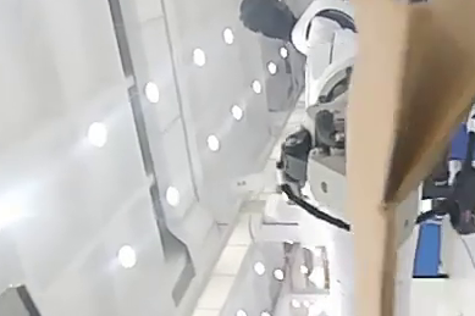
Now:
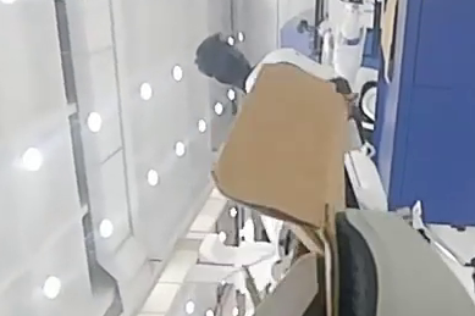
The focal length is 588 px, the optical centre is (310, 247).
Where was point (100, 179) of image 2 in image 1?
[163, 149]
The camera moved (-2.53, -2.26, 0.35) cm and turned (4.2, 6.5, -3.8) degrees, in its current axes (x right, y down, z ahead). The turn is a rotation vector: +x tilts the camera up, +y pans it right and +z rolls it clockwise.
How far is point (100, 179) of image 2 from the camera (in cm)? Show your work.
Match in image 1: (163, 149)
Lens distortion: small
With the camera's turn undone = (163, 149) rotated by (-4.2, -6.5, 3.8) degrees = (97, 178)
Shift in x = 97 - 100 = -3 px, too small to triangulate
Depth by eye ≈ 636.5 cm
